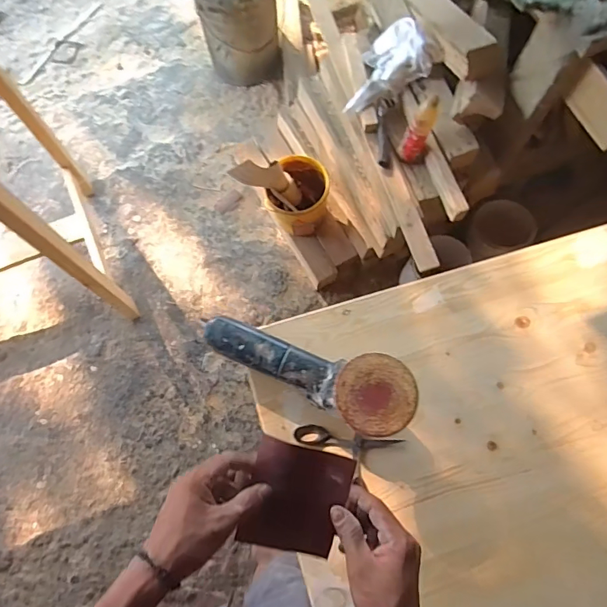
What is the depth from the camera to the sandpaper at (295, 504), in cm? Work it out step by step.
Edges: (309, 448), (282, 550)
Actual span across the view ≈ 10.9 cm
Span in pixels = √((309 − 282)² + (550 − 448)²) = 106 px
Focal length ≈ 450 px
Distance = focal length × actual span / span in pixels = 450 × 10.9 / 106 = 46.3 cm
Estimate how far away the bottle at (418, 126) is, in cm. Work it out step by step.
Edges: (436, 95), (406, 163)
Actual span across the view ≈ 18.0 cm
Span in pixels = √((436 − 406)² + (163 − 95)²) = 74 px
Distance = focal length × actual span / span in pixels = 450 × 18.0 / 74 = 109.5 cm
